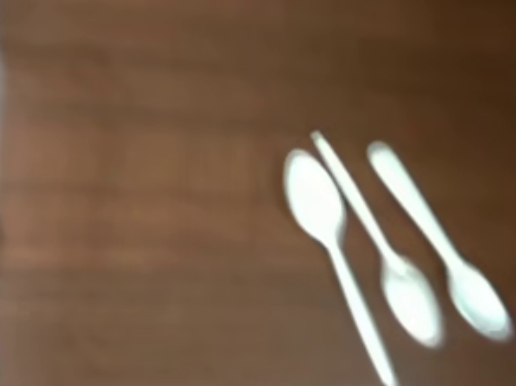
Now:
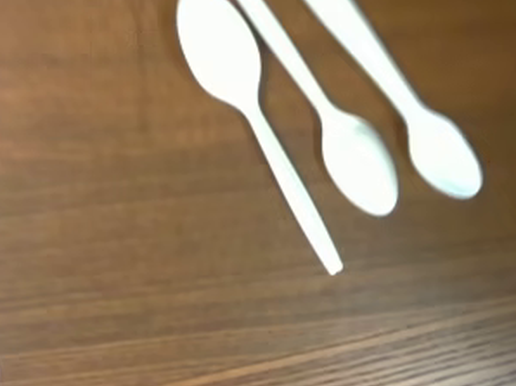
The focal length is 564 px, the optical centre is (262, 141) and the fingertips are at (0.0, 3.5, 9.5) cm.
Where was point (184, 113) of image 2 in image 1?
[282, 243]
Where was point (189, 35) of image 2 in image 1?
[292, 186]
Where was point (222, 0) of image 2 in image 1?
[317, 164]
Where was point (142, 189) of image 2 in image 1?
[247, 296]
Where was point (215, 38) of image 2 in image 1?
[311, 191]
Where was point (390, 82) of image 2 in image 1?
[437, 238]
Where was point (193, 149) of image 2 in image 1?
[287, 271]
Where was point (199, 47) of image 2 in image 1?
[299, 196]
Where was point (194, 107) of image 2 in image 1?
[290, 239]
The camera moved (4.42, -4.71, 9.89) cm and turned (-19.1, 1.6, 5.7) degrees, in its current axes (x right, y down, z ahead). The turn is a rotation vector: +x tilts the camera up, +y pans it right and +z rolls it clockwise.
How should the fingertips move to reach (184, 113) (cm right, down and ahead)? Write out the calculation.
In image 1: (282, 243)
Lens distortion: small
Corrected for the turn = (282, 243) rotated by (19.1, -1.6, -5.7) degrees = (267, 52)
Parallax in x = 267 − 184 = 83 px
Pixels from centre = 267 − 262 = 5 px
Depth = (focal length × move right − pixels from centre × move ahead) ÷ parallax = (564 × 4.42 − 5 × 9.89) ÷ 83 = (2492.88 − 49.45) ÷ 83 = 2443.43 ÷ 83 = 29.4 cm
Right of the camera = (x − centre x) × depth ÷ focal length = (184 − 262) × 29.4 ÷ 564 = -4.1 cm
Down from the camera = (y − centre y) × depth ÷ focal length = (113 − 141) × 29.4 ÷ 564 = -1.5 cm
From the fingertips = (right, down, depth) − fingertips = (-4.1, -1.5, 29.4) − (0.0, 3.5, 9.5) = (-4.1, -5.0, 19.9) cm
Between the fingers? no
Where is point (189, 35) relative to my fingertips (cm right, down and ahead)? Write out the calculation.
In image 1: (292, 186)
Lens distortion: small
Corrected for the turn = (292, 186) rotated by (19.1, -1.6, -5.7) degrees = (272, -7)
Parallax in x = 272 − 189 = 83 px
Pixels from centre = 272 − 262 = 10 px
Depth = (focal length × move right − pixels from centre × move ahead) ÷ parallax = (564 × 4.42 − 10 × 9.89) ÷ 83 = (2492.88 − 98.9) ÷ 83 = 2393.98 ÷ 83 = 28.8 cm
Right of the camera = (x − centre x) × depth ÷ focal length = (189 − 262) × 28.8 ÷ 564 = -3.7 cm
Down from the camera = (y − centre y) × depth ÷ focal length = (35 − 141) × 28.8 ÷ 564 = -5.4 cm
From the fingertips = (right, down, depth) − fingertips = (-3.7, -5.4, 28.8) − (0.0, 3.5, 9.5) = (-3.7, -8.9, 19.3) cm
Between the fingers? no
